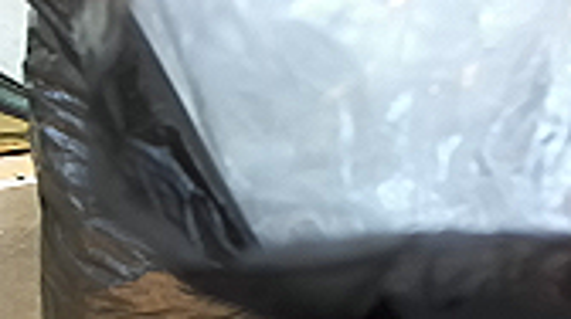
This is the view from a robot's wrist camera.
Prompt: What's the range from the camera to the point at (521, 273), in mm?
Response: 136 mm.

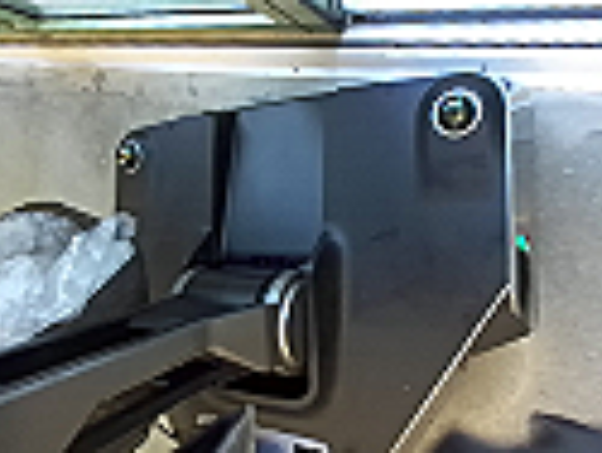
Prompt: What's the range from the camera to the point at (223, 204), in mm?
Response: 705 mm.

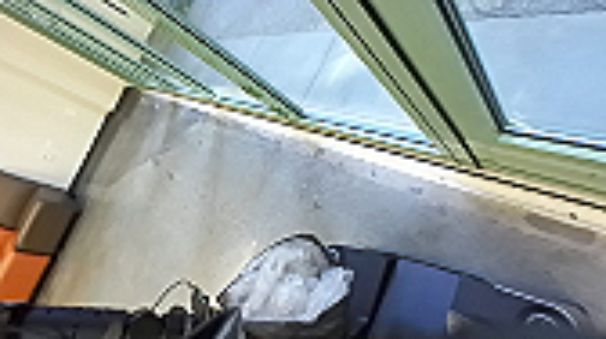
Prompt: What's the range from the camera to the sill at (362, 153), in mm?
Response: 1475 mm.

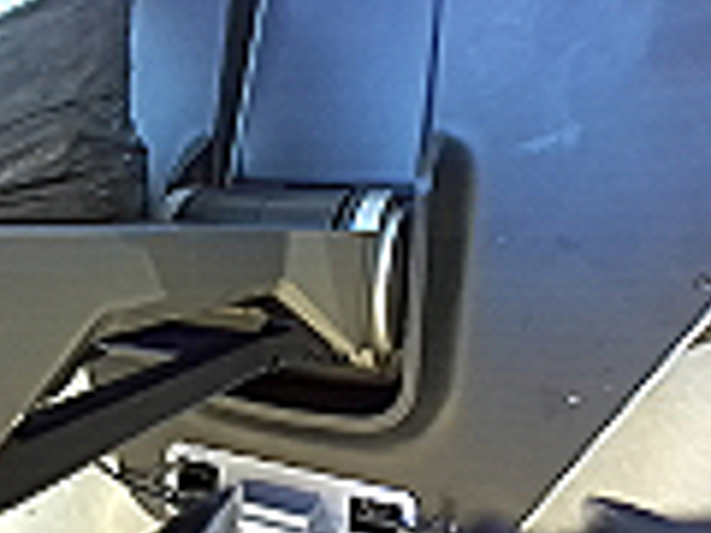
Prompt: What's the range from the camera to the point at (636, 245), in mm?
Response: 366 mm.

